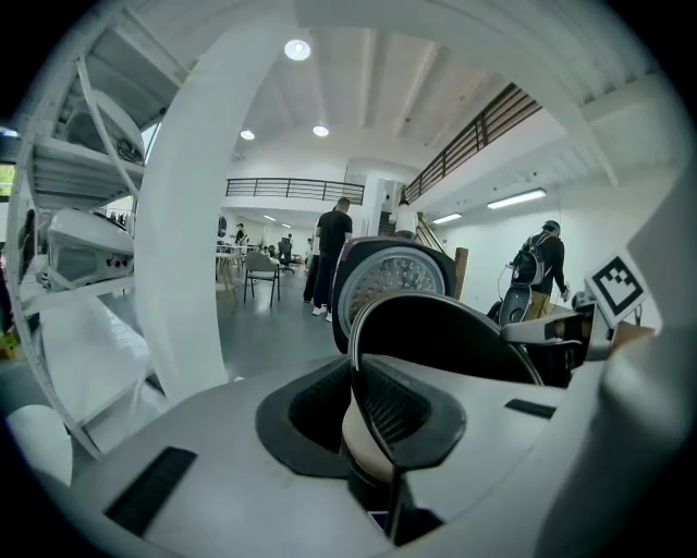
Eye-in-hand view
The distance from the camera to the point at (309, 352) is 1.49 meters.
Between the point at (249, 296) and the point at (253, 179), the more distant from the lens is the point at (253, 179).
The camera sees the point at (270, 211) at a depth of 5.45 meters.
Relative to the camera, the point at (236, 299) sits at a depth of 2.32 meters.
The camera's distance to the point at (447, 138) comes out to 3.76 meters.
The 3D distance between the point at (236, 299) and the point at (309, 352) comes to 1.71 meters.
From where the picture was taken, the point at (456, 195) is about 2.83 meters away.
